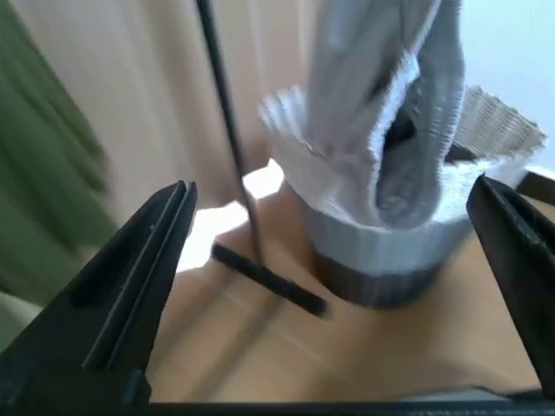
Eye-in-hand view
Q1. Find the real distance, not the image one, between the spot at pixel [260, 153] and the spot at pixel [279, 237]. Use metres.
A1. About 0.233 m

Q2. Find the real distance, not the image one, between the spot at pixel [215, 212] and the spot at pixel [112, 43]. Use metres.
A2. About 0.482 m

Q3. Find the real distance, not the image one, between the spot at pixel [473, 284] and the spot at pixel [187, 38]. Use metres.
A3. About 0.854 m

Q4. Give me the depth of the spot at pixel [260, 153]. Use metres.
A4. About 1.028 m

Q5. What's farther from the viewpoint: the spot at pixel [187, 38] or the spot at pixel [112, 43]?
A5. The spot at pixel [187, 38]

